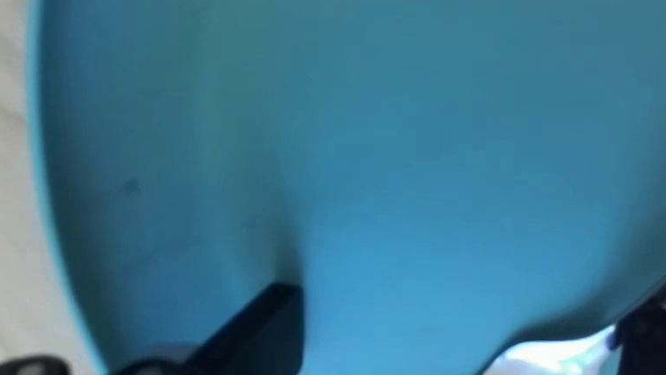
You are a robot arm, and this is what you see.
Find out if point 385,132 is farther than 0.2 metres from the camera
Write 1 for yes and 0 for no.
0
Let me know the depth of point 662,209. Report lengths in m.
0.144 metres
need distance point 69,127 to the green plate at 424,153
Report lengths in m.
0.075 metres
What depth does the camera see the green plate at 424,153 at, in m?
0.140 metres
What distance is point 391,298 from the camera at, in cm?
14.9 centimetres
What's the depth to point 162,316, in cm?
14.5 centimetres
